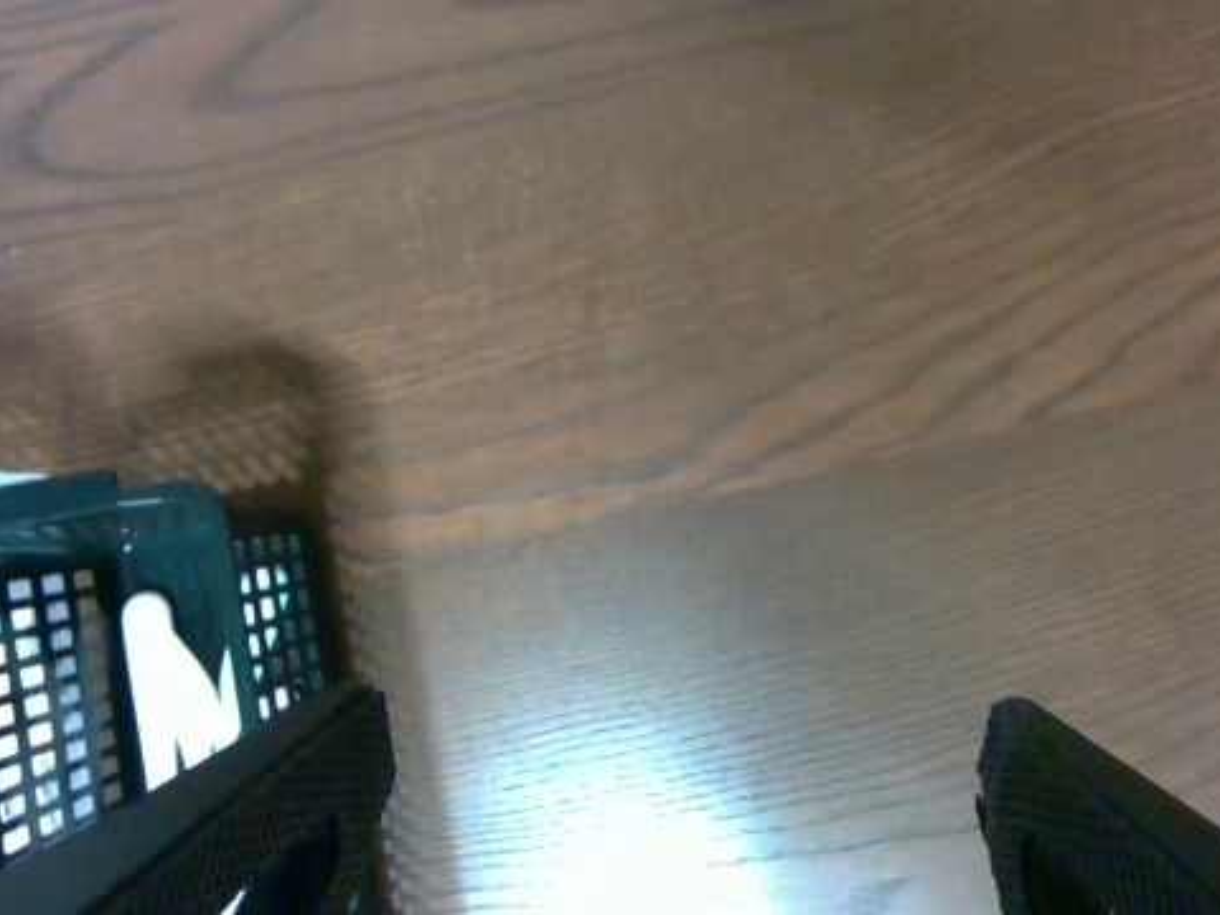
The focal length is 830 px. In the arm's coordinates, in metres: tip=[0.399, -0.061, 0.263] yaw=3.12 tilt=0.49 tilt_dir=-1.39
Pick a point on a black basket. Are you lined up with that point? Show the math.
Black basket: pixel (34, 568)
Going straight down, the gripper lands at: (747, 562)
Error right in the image ≈ -0.307 m
Error up in the image ≈ -0.005 m
Image right, in the arm's axes = (cos(yaw), sin(yaw)) = (cos(3.12), sin(3.12)) = (-1.000, 0.022)
Image up, in the arm's axes = (-sin(yaw), cos(yaw)) = (-0.022, -1.000)
Move = error right × image right + error up × image up = -0.307 × (-1.000, 0.022) + (-0.005) × (-0.022, -1.000) = (0.307, -0.002) m
New position = tip + move = (0.399, -0.061) + (0.307, -0.002) = (0.706, -0.063) m
Length of the move = √(0.307² + (-0.002)²) = 0.307 m
Lined up (within 0.02 m)? 0.307 ≥ 0.02, so no
